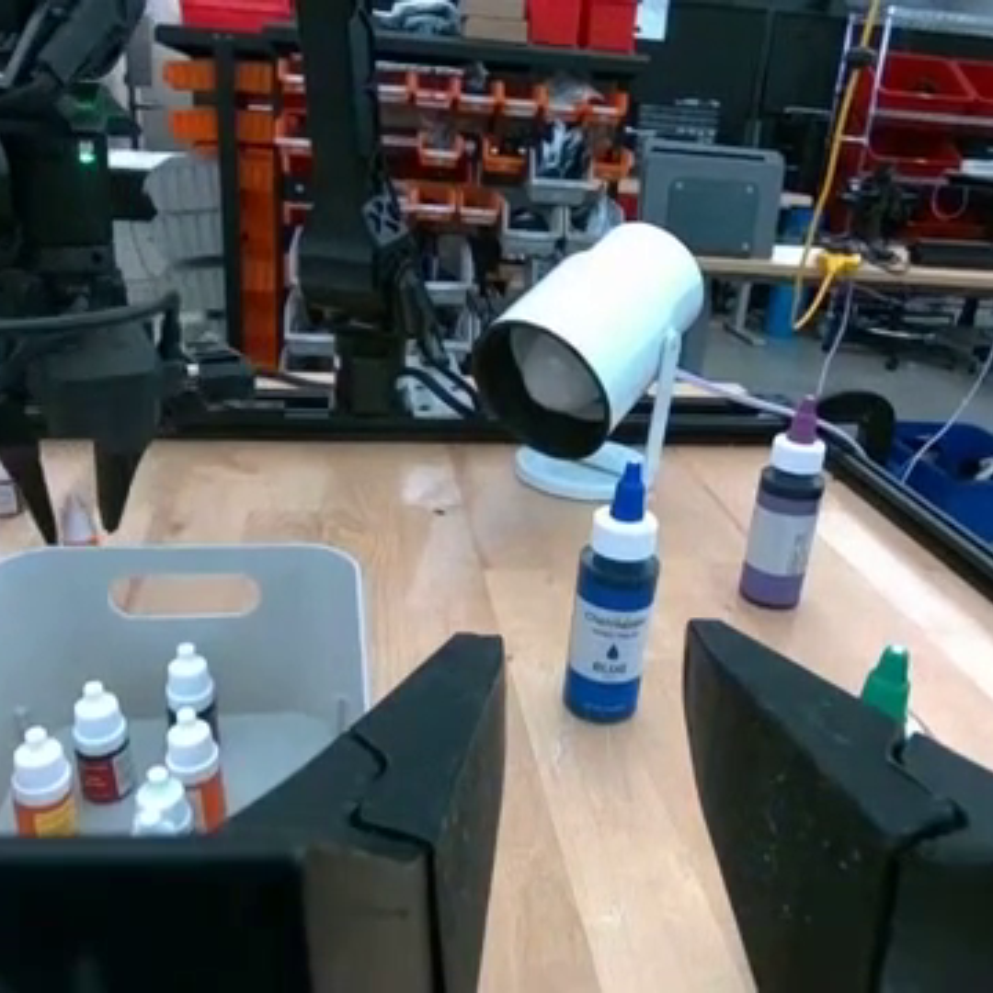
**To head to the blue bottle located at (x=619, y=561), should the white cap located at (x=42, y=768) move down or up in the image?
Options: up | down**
up

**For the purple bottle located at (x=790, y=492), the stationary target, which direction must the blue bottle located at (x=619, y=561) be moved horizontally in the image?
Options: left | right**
right

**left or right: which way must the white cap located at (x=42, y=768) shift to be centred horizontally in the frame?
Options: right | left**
right

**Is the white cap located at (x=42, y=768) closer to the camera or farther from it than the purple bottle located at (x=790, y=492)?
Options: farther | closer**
closer

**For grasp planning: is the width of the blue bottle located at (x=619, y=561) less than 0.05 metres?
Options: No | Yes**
Yes

